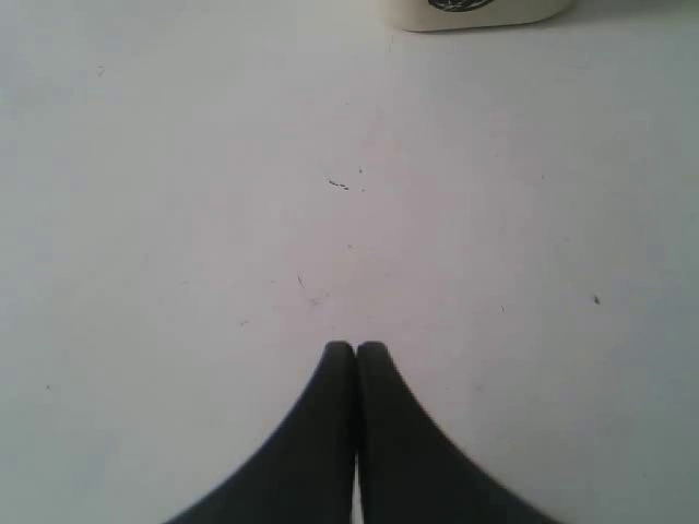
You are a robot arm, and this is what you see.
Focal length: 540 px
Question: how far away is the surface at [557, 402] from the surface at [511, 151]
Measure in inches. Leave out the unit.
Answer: 5.9

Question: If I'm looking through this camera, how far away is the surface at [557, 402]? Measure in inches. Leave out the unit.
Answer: 8.3

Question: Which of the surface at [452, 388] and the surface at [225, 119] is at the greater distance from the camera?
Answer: surface at [225, 119]

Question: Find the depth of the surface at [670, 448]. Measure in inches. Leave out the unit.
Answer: 7.7

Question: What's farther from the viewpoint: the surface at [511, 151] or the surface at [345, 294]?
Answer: surface at [511, 151]

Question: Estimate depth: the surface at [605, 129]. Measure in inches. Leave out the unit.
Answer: 12.2

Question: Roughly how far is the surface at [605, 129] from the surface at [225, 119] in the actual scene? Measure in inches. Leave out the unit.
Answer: 9.4

